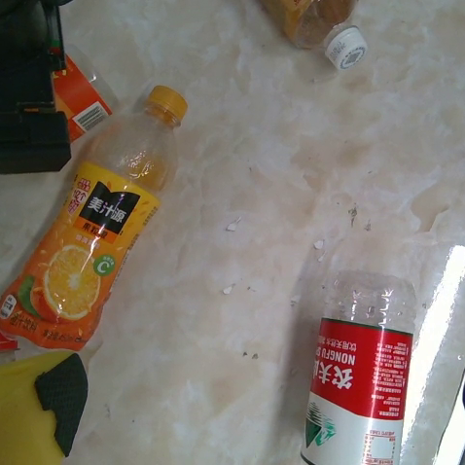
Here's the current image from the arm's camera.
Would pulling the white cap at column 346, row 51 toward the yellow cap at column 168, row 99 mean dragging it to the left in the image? yes
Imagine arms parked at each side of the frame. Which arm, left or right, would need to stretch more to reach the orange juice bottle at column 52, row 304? right
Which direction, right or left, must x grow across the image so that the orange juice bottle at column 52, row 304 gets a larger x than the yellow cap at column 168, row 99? left
